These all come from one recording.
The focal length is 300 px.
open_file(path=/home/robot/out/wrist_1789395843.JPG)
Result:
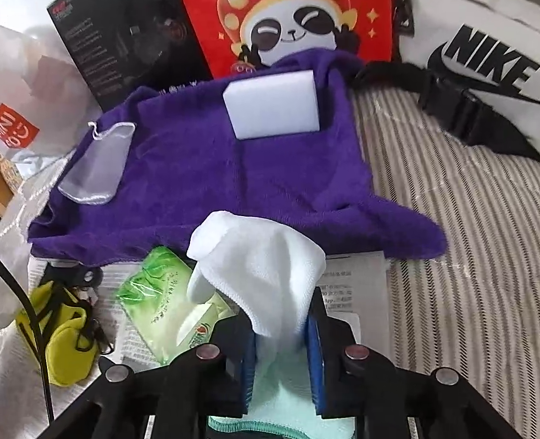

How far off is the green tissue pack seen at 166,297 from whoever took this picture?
roughly 17.2 cm

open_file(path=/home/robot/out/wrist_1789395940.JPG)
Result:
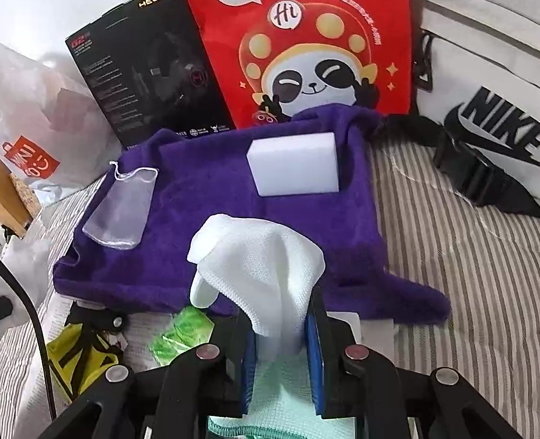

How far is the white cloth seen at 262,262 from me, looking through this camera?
roughly 9.7 cm

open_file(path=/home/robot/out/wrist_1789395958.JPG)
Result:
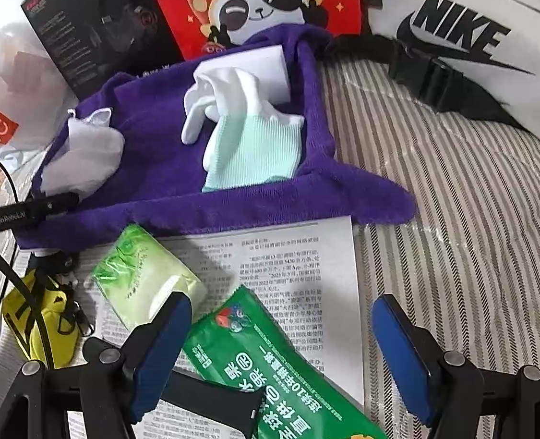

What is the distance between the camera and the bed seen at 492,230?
roughly 15.5 cm

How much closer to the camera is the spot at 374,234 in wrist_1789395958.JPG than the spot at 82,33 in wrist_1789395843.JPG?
11.4 cm

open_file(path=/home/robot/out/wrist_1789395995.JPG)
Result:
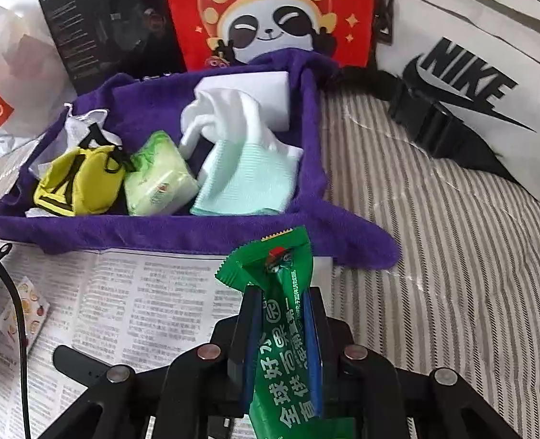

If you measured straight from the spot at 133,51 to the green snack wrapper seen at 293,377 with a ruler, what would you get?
roughly 40.8 cm

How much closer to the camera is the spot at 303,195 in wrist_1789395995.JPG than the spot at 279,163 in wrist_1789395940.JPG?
9.2 cm

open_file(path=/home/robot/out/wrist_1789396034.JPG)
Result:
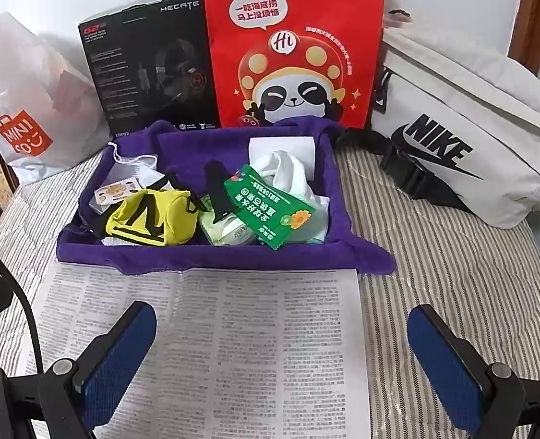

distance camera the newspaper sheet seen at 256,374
roughly 23.0 cm

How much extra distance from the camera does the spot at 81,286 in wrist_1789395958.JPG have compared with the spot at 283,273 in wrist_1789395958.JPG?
roughly 3.8 cm

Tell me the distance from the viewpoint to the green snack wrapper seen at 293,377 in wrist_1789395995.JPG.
roughly 10.3 cm

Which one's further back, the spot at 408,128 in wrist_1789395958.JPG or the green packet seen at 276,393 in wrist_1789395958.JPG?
the spot at 408,128 in wrist_1789395958.JPG

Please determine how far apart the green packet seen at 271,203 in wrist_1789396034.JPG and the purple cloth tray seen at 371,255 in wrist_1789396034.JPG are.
roughly 11.6 cm

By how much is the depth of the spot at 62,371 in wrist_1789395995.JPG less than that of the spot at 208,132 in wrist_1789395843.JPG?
15.5 cm

